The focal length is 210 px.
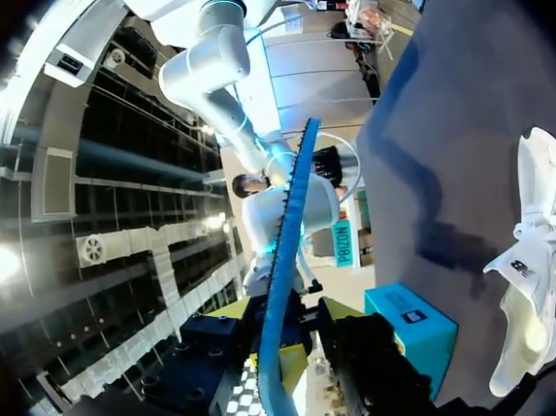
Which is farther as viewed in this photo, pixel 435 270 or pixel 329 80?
pixel 329 80

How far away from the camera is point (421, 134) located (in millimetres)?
379

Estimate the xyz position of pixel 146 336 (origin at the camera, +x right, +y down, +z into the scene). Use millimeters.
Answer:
(-2867, 2665, 3039)

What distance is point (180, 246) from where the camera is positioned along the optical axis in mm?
5250

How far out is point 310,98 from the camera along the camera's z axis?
212.3 cm

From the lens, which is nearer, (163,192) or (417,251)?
(417,251)

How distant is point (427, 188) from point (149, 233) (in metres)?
5.113

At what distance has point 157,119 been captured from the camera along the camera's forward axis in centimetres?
466.5

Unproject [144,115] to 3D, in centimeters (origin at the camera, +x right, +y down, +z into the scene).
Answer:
(-354.6, -247.9, 417.6)

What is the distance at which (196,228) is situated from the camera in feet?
19.545

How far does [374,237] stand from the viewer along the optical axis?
2.923ft

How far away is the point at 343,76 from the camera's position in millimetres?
2058

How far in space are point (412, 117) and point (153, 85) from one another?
6.296m

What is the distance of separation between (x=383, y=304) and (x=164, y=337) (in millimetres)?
5078

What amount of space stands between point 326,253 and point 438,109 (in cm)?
165.8

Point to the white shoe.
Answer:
(538,264)

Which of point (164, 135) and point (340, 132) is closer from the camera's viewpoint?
point (340, 132)

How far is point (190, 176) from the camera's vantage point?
5790mm
